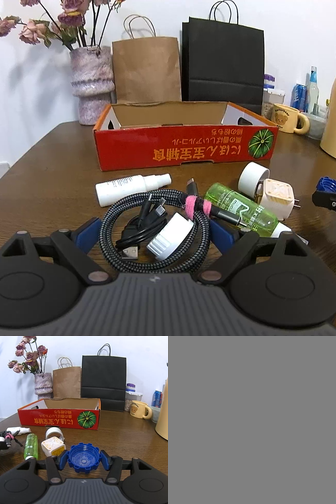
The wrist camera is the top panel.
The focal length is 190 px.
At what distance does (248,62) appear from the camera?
498 millimetres

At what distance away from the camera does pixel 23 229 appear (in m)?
0.181

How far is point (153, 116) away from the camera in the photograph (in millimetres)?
499

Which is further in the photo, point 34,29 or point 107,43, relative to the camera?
point 107,43

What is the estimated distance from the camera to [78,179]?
0.283 m

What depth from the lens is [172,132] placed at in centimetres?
28.9

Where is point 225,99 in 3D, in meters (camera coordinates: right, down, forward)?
(0.180, -0.210, 0.551)

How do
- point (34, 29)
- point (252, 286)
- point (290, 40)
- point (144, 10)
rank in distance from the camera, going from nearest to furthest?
point (252, 286) → point (34, 29) → point (144, 10) → point (290, 40)

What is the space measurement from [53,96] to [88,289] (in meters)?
0.726

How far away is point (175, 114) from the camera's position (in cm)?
50.6

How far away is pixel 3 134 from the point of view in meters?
0.605

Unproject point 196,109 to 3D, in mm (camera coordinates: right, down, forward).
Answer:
(77, -161, 506)

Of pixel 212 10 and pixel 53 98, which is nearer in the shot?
pixel 212 10

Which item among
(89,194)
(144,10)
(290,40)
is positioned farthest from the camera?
(290,40)

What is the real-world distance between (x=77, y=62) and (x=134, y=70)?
177 millimetres

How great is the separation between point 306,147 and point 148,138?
436 millimetres

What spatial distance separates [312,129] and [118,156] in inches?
23.41

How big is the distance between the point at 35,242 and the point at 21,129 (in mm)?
782

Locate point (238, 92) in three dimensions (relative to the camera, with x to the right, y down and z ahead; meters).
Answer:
(0.220, -0.234, 0.543)

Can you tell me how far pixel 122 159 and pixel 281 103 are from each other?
1.965 ft

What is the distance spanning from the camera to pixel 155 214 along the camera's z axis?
0.491ft

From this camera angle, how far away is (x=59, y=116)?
2.037 ft
